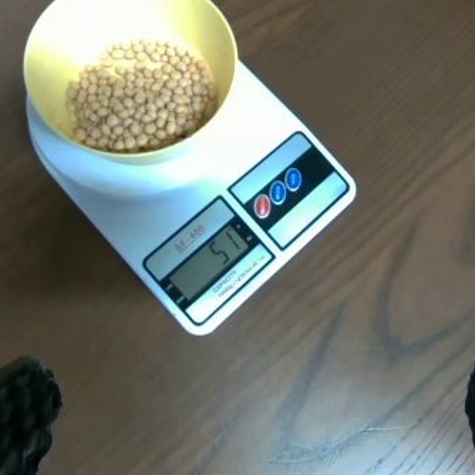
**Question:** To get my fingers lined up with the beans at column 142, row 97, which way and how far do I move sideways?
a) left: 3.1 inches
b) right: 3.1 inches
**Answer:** a

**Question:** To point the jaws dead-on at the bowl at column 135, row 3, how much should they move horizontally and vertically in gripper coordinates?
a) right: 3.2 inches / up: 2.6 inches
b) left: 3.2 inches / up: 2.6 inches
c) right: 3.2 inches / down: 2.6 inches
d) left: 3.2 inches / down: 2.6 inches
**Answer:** b

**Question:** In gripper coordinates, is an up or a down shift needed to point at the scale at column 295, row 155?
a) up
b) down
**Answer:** b

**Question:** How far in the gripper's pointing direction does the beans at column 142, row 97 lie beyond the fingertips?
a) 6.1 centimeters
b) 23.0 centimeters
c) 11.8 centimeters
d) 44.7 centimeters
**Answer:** b

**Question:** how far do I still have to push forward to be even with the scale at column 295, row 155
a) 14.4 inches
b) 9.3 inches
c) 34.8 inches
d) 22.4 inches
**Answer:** b

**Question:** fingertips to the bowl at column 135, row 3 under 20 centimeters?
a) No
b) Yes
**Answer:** a

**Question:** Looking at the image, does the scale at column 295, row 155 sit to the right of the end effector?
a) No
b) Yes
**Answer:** b

